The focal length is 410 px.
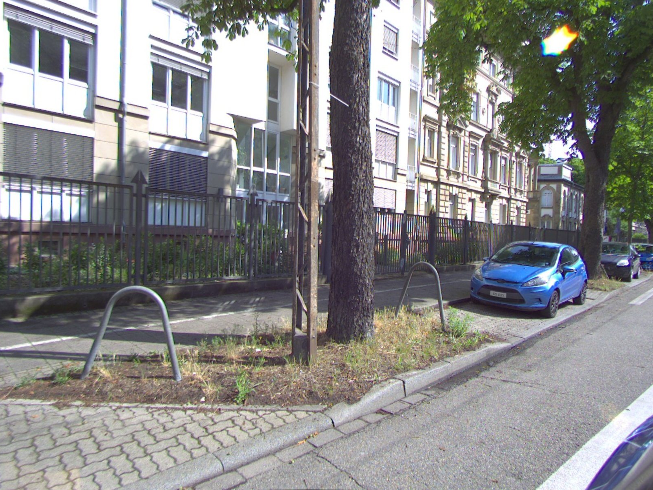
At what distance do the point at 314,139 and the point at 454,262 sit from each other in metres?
12.9

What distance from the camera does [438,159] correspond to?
85.2ft

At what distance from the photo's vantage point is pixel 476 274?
902 cm

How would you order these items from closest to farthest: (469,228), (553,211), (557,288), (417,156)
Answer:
(557,288), (469,228), (417,156), (553,211)

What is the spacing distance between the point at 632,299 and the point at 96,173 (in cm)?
1542

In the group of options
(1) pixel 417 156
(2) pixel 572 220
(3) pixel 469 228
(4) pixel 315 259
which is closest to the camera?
(4) pixel 315 259

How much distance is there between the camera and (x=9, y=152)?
10.3 m

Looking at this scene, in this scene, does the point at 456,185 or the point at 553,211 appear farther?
the point at 553,211

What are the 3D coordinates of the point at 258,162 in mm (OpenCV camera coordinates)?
(-3452, -4041, 20447)

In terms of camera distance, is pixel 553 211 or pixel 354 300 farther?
pixel 553 211

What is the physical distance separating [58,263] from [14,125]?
608 centimetres

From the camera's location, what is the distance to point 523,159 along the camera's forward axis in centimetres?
3656

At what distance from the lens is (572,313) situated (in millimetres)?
8742

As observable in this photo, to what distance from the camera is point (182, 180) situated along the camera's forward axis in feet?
45.1

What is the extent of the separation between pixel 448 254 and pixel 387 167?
8314 mm

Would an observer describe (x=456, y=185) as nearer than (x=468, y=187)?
Yes

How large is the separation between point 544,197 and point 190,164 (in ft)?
146

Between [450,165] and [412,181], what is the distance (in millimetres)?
4469

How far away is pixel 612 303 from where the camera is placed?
10.4 m

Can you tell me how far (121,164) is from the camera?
12103 millimetres

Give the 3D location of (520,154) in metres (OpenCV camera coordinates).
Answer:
(16.98, -7.63, 36.15)

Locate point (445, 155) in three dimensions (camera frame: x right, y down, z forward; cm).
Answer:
(772, -558, 2658)

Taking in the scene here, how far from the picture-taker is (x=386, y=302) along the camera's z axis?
8.18m
